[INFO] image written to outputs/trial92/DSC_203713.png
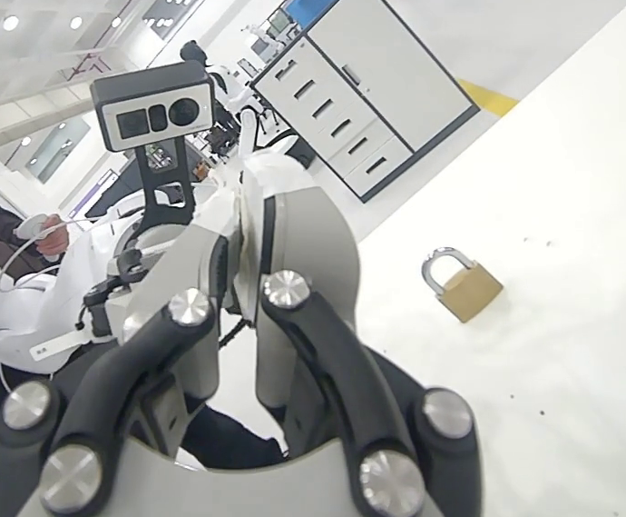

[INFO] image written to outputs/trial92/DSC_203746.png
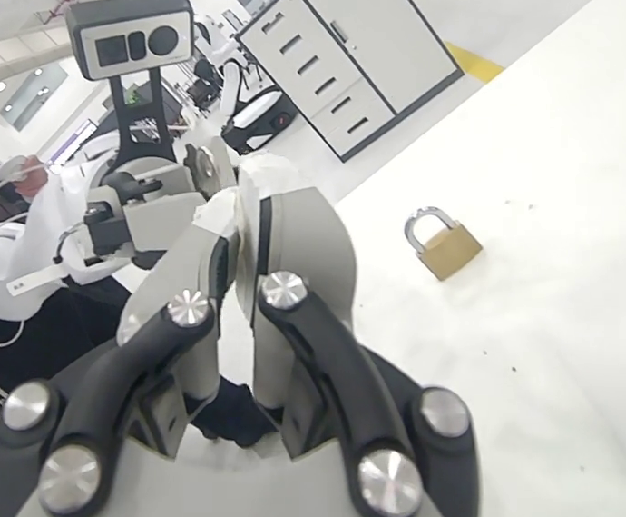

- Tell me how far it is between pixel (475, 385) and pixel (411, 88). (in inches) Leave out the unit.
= 76
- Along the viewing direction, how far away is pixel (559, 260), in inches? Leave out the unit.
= 13
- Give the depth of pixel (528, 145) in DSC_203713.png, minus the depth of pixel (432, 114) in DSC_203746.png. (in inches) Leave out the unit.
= -58
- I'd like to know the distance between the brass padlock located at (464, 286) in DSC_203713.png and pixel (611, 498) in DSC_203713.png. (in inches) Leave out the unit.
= 7
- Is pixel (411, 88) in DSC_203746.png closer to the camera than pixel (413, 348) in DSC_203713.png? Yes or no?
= no
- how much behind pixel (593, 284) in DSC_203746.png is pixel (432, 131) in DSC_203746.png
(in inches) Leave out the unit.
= 10
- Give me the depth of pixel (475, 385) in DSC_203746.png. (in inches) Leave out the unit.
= 13
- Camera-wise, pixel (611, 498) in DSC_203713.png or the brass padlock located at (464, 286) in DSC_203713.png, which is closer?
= pixel (611, 498) in DSC_203713.png
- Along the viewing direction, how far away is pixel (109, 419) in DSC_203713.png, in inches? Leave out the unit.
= 3
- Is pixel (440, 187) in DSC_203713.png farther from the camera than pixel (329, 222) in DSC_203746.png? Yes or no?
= yes
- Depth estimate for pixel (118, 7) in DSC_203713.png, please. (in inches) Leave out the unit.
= 197
